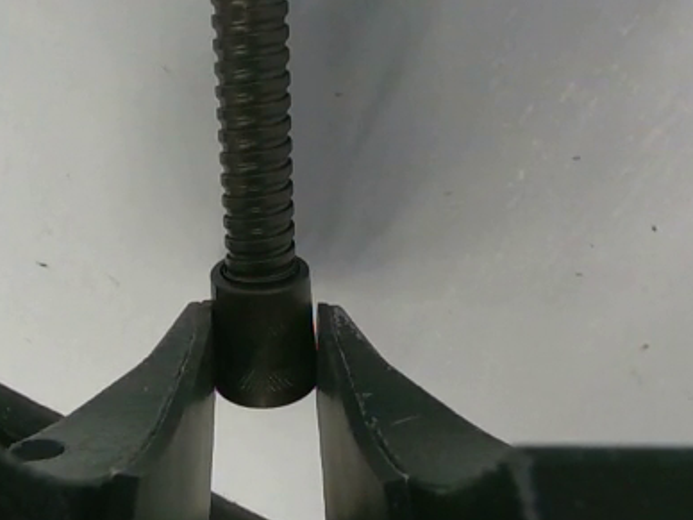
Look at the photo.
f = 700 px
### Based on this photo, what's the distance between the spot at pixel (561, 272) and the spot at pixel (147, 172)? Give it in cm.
roughly 9.4 centimeters

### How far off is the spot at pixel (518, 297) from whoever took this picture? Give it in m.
roughly 0.160 meters

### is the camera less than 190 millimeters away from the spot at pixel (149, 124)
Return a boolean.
true

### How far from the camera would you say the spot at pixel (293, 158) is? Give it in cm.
roughly 14.9 centimeters

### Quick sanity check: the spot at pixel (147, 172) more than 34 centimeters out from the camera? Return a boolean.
false

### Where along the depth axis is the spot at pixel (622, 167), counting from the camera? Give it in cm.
roughly 14.5 centimeters

